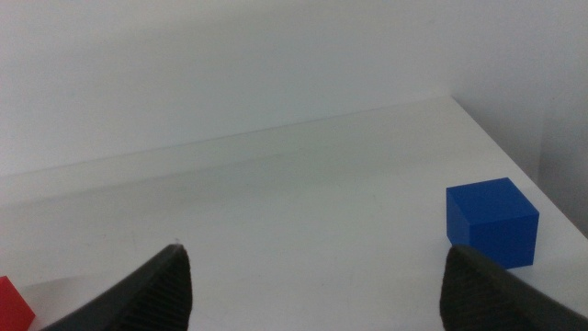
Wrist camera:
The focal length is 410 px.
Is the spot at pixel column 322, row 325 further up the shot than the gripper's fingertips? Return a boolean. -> false
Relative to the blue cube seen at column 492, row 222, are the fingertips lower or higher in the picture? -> lower
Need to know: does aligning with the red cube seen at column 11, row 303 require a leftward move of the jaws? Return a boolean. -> true
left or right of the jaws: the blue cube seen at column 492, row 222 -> right
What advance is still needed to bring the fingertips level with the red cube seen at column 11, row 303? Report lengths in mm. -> about 184 millimetres
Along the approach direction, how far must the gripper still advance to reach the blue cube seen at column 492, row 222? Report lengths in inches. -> about 6.2 inches
